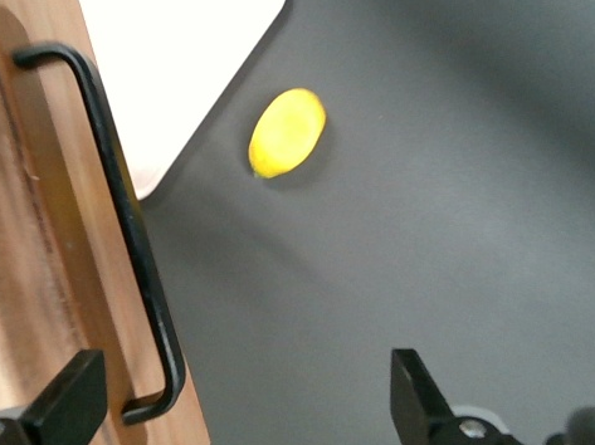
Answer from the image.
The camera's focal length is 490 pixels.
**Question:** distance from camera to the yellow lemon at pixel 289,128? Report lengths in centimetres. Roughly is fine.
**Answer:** 42

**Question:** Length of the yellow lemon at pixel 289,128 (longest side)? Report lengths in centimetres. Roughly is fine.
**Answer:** 9

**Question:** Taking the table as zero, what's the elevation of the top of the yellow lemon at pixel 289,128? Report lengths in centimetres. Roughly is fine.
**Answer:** 4

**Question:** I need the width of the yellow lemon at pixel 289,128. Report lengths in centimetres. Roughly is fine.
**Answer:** 5

